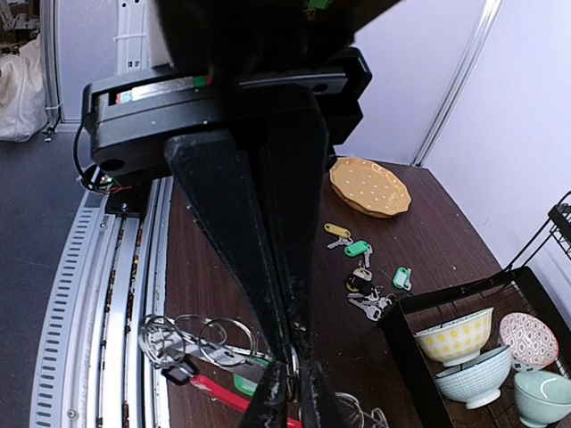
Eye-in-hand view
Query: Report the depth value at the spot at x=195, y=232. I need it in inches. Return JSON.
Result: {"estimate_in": 17.7}
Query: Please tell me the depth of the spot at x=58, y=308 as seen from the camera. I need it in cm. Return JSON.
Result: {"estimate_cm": 28.8}
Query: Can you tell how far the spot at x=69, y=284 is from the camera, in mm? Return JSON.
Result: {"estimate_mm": 317}
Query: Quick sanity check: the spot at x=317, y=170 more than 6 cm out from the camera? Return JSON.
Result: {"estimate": true}
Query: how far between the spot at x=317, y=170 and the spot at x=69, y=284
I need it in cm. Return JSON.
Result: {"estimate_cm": 39.0}
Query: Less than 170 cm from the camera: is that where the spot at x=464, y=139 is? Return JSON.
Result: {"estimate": true}
